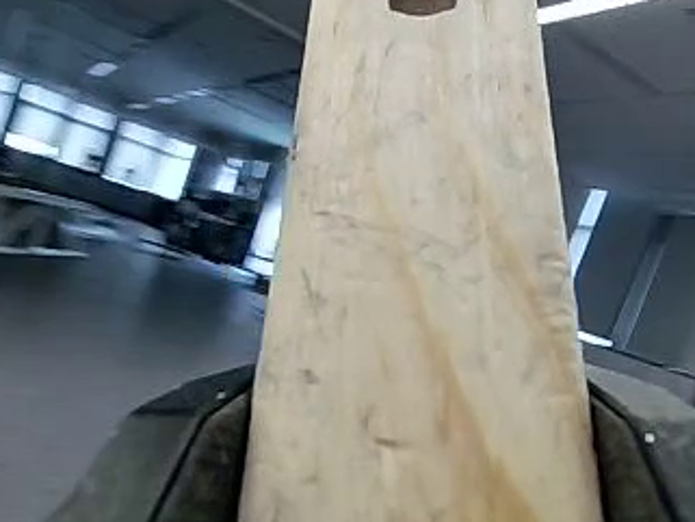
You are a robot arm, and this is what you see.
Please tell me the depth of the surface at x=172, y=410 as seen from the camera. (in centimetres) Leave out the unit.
7.3
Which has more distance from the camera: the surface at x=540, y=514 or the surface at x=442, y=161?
surface at x=442, y=161
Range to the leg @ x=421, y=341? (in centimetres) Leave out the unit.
7.7
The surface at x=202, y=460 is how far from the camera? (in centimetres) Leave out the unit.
6.6
